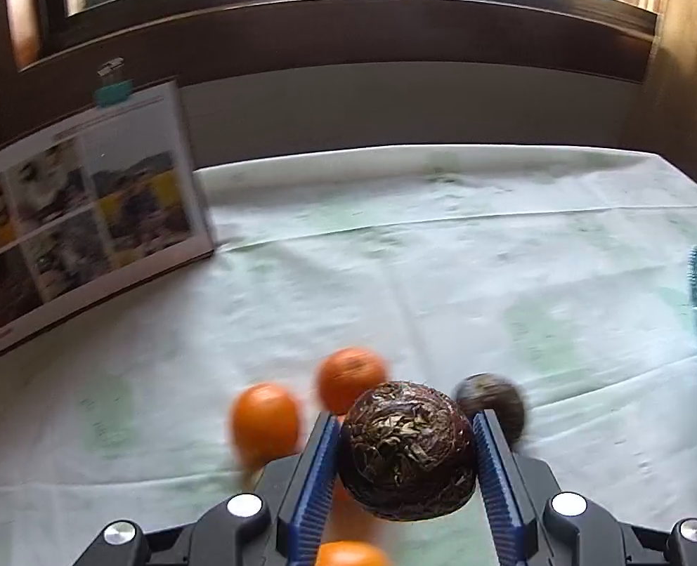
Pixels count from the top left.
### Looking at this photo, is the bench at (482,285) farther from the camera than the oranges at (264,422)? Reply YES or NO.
YES

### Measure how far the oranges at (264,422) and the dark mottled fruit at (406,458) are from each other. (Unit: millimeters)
107 mm

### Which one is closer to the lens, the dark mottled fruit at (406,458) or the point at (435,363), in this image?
the dark mottled fruit at (406,458)

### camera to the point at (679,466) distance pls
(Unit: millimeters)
172 mm

